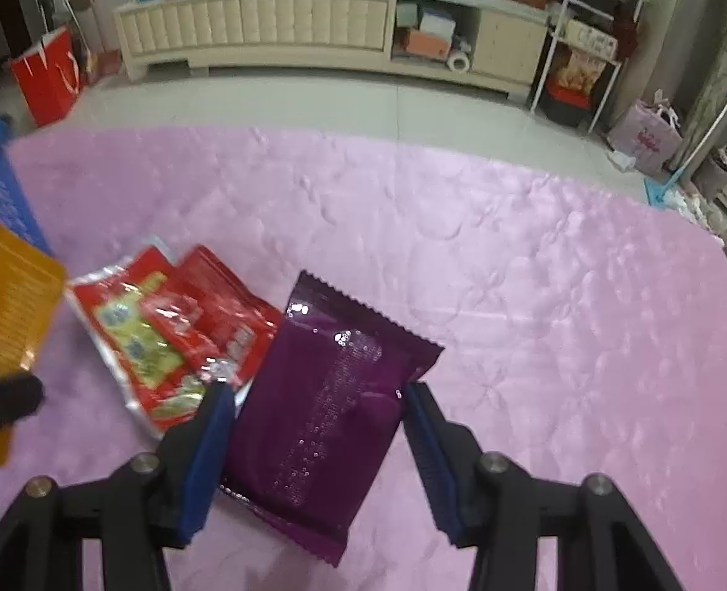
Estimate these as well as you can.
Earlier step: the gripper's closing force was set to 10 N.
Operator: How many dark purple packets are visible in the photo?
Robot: One.
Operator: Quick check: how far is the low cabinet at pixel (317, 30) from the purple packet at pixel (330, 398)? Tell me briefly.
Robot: I get 141.6 centimeters.
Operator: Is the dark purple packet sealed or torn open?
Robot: The dark purple packet appears to be sealed.
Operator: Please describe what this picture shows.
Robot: A gripper is positioned around a dark purple packet above a shiny pink-lilac surface, with red packets beside it and a pale low cabinet in the background.
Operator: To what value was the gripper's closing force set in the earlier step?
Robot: The gripper's closing force was set to 10 N.
